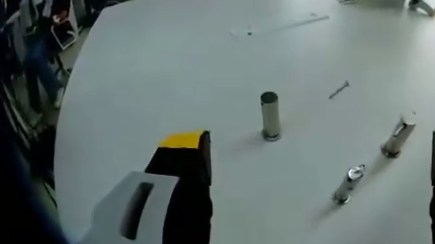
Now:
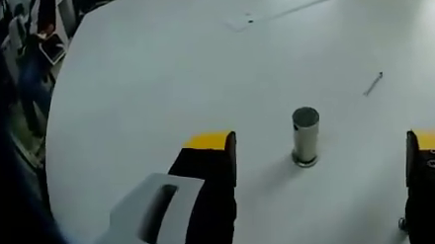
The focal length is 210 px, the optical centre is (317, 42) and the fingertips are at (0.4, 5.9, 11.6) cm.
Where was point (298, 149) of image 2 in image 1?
[265, 125]
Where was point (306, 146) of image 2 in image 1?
[270, 122]
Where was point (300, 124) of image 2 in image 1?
[264, 102]
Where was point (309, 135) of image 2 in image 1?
[272, 113]
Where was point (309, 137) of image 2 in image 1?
[273, 116]
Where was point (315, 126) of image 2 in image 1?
[275, 106]
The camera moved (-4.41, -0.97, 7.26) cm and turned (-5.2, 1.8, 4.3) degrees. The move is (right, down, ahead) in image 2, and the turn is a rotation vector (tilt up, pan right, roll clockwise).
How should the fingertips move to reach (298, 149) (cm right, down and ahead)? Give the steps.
In image 1: (265, 125)
Lens distortion: noticeable, but triangulation still works here
With the camera's turn undone = (265, 125) rotated by (5.2, -1.8, -4.3) degrees = (265, 108)
Disparity in y = 108 - 149 = -41 px
Pixels from centre = 108 - 42 = 66 px
Depth = (focal length * move down - pixels from centre * move ahead) / disparity = (210 * (-0.97) - 66 * 7.26) / (-41) = (-203.7 - 479.16) / (-41) = -682.86 / (-41) = 16.7 cm
Right of the camera ~ -1.7 cm
Down from the camera ~ 9.4 cm
From the fingertips = (right, down, depth) - fingertips = (-1.7, 9.4, 16.7) - (0.4, 5.9, 11.6) = (-2.1, 3.5, 5.1) cm
Would closing now pinch that exact spot? no
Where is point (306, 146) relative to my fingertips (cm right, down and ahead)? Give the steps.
In image 1: (270, 122)
Lens distortion: noticeable, but triangulation still works here
With the camera's turn undone = (270, 122) rotated by (5.2, -1.8, -4.3) degrees = (270, 105)
Disparity in y = 105 - 146 = -41 px
Pixels from centre = 105 - 42 = 63 px
Depth = (focal length * move down - pixels from centre * move ahead) / disparity = (210 * (-0.97) - 63 * 7.26) / (-41) = (-203.7 - 457.38) / (-41) = -661.08 / (-41) = 16.1 cm
Right of the camera ~ -0.9 cm
Down from the camera ~ 8.8 cm
From the fingertips = (right, down, depth) - fingertips = (-0.9, 8.8, 16.1) - (0.4, 5.9, 11.6) = (-1.3, 2.9, 4.5) cm
Would closing now pinch that exact spot? no
